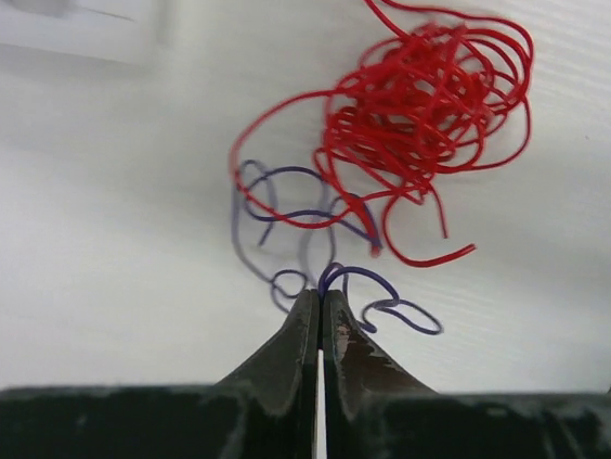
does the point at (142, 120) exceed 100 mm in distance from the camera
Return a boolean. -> true
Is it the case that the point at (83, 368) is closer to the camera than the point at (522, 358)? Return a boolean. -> false
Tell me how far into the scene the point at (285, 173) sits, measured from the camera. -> 224 mm
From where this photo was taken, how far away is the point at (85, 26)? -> 213 mm
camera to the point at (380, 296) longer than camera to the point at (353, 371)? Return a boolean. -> true
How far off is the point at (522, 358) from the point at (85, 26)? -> 264 mm
